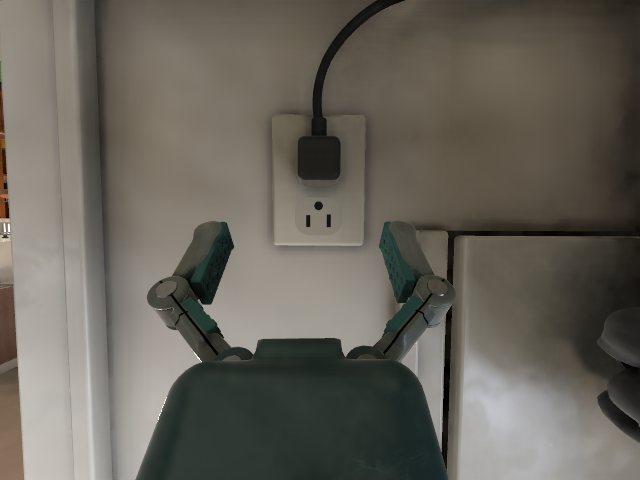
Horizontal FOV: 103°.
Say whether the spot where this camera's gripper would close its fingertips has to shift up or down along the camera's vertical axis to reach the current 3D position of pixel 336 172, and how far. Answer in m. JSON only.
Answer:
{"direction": "up", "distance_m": 0.039}

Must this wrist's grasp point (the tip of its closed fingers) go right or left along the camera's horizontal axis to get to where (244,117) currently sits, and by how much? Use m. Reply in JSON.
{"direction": "left", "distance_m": 0.051}

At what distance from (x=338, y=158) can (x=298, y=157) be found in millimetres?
25

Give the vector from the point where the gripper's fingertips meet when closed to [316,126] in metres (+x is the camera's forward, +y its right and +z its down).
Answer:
(0.042, 0.004, -0.069)

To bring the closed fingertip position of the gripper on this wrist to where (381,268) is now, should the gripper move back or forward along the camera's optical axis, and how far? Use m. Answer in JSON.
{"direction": "forward", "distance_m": 0.082}

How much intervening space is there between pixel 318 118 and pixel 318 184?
0.137ft

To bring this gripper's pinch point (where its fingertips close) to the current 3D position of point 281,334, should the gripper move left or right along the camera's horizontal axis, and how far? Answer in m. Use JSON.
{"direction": "left", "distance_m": 0.024}

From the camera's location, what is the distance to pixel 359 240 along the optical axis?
0.634 feet

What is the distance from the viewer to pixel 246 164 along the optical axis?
0.197 m

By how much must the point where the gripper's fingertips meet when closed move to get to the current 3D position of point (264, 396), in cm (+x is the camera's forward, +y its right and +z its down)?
(-6.8, -0.5, 3.5)

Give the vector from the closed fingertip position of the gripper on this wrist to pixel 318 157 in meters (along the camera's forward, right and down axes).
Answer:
(0.038, 0.005, -0.048)

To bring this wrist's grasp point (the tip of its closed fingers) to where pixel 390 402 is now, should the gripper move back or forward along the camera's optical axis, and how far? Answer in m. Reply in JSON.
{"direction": "back", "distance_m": 0.069}

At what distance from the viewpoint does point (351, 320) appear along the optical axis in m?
0.204

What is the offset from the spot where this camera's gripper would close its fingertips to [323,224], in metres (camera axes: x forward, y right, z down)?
(0.072, 0.009, -0.008)

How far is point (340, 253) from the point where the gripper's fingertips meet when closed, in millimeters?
85

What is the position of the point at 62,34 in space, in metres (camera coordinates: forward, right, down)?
(0.172, -0.174, -0.139)

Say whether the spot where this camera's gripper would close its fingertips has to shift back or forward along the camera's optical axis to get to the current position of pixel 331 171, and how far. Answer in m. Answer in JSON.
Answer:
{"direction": "forward", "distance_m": 0.039}

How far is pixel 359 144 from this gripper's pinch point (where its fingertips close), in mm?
103

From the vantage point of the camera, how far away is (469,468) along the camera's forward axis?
0.633 feet

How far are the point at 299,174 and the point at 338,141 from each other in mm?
32
